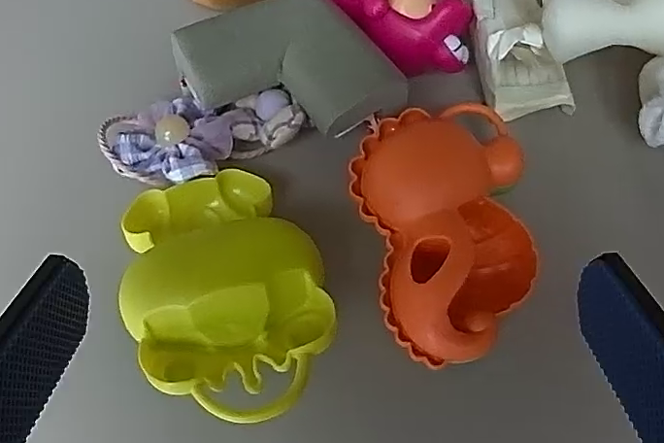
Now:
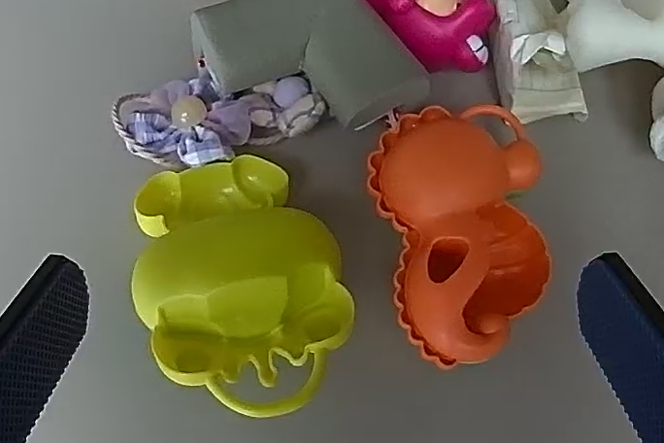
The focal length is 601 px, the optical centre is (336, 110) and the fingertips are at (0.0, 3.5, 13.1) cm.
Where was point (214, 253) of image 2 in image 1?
[196, 264]
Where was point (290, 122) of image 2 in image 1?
[271, 134]
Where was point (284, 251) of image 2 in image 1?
[266, 259]
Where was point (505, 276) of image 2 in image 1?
[492, 274]
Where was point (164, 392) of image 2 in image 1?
[155, 401]
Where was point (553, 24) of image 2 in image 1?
[534, 18]
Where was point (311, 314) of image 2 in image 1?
[294, 320]
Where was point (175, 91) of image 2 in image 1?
[159, 111]
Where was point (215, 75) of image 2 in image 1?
[197, 93]
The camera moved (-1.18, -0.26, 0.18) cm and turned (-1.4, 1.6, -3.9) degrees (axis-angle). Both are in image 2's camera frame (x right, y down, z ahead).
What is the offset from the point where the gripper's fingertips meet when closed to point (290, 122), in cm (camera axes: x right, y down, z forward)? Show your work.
Match in image 1: (271, 134)
Lens distortion: small
Corrected for the turn = (271, 134) rotated by (1.4, -1.6, 3.9) degrees = (253, 114)
Parallax in x = 253 - 290 = -37 px
Pixels from centre = 253 - 336 = -83 px
Depth = (focal length * move right - pixels from centre * move ahead) / parallax = (601 * (-1.18) - (-83) * 0.18) / (-37) = (-709.18 - (-14.94)) / (-37) = -694.24 / (-37) = 18.8 cm
Right of the camera = (x - centre x) * depth / focal length = (290 - 336) * 18.8 / 601 = -1.4 cm
Down from the camera = (y - centre y) * depth / focal length = (122 - 110) * 18.8 / 601 = 0.4 cm
From the fingertips = (right, down, depth) - fingertips = (-1.4, 0.4, 18.8) - (0.0, 3.5, 13.1) = (-1.4, -3.1, 5.7) cm
Between the fingers? no
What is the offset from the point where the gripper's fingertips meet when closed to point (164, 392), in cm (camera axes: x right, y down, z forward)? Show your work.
Match in image 1: (155, 401)
Lens distortion: too large to triangulate
Estimated depth: about 14.3 cm
Right of the camera: about -4.6 cm
Down from the camera: about 7.5 cm
From the fingertips = (right, down, depth) - fingertips = (-4.6, 7.5, 14.3) - (0.0, 3.5, 13.1) = (-4.6, 4.0, 1.2) cm
Between the fingers? no
